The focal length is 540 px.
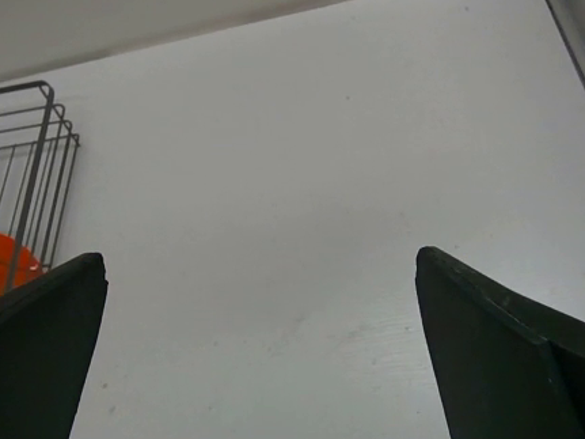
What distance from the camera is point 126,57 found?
795 mm

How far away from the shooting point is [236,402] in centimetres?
54.0

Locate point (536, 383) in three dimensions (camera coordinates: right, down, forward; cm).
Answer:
(3.6, 2.4, 8.1)

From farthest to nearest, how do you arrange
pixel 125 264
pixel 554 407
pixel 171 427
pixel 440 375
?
pixel 125 264, pixel 171 427, pixel 440 375, pixel 554 407

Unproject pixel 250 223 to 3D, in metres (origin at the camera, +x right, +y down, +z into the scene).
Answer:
(-0.049, 0.004, 0.624)

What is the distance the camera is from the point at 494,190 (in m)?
0.576

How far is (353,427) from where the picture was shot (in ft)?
1.665

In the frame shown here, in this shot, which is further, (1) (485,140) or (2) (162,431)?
(1) (485,140)

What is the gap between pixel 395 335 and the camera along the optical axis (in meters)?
0.535

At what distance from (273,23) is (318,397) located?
51.0cm

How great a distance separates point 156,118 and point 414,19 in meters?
0.372

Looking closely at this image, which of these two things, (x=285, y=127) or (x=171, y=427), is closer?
(x=171, y=427)

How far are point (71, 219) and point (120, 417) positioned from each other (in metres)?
0.263

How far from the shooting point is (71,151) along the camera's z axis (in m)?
0.732

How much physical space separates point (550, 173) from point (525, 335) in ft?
1.778

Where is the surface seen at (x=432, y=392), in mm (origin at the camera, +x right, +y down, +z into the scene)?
(129, 159, 506)

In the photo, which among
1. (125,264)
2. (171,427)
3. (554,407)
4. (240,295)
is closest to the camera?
(554,407)

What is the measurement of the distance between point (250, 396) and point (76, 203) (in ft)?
1.135

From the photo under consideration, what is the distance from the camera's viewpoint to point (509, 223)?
1.827 feet

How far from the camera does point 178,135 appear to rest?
2.315ft

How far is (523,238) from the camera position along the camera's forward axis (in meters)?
0.547

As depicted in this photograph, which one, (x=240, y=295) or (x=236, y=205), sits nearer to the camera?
(x=240, y=295)

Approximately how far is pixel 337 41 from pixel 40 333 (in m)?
0.671
